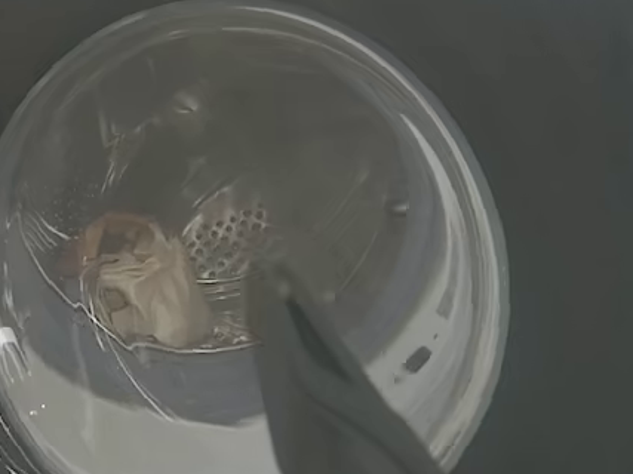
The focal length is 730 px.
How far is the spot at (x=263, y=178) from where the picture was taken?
About 52.5 cm.

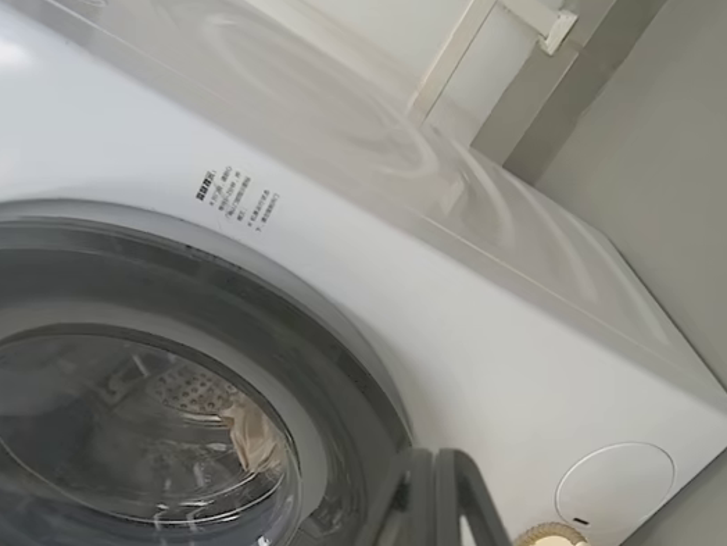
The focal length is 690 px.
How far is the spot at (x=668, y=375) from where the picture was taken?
About 49.9 cm.

